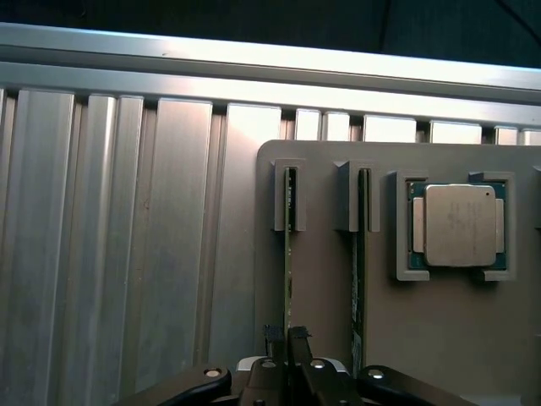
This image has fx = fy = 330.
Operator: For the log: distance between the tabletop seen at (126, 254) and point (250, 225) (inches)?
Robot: 2.8 inches
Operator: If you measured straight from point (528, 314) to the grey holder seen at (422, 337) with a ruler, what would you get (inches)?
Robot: 2.5 inches
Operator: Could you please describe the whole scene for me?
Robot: A grey plate with raised holders rests on a ribbed, silvery metal surface. It holds a square computer chip with a metal lid and two thin green boards standing on edge. The black jaws of a gripper reach in from the bottom, near the boards.
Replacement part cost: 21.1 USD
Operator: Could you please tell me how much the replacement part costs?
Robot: The replacement part costs 21.1 USD.
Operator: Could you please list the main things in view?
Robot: Processor chip, two thin green boards, grey holder plate, ribbed metal surface, black gripper
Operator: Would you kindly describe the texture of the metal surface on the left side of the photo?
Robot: Ribbed, with long parallel ridges and grooves
